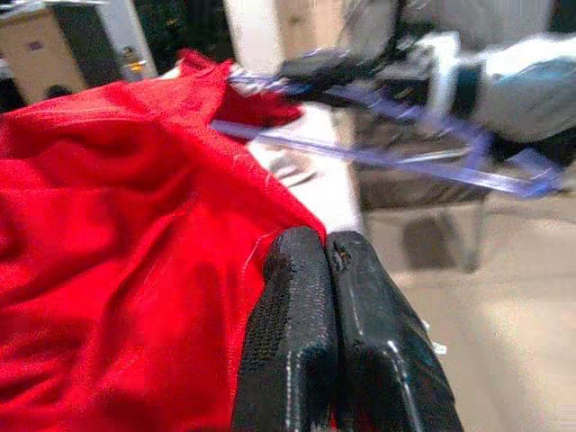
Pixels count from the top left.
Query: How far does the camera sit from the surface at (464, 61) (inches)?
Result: I'd say 9.8 inches.
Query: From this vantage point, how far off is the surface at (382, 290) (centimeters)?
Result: I'd say 6.7 centimeters.
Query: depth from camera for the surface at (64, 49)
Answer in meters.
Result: Looks like 0.983 meters.
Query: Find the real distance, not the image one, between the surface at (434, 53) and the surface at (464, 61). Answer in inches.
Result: Just about 0.8 inches.
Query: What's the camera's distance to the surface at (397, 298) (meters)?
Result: Estimated at 0.067 meters.
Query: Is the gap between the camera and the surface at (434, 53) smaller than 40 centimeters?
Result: Yes
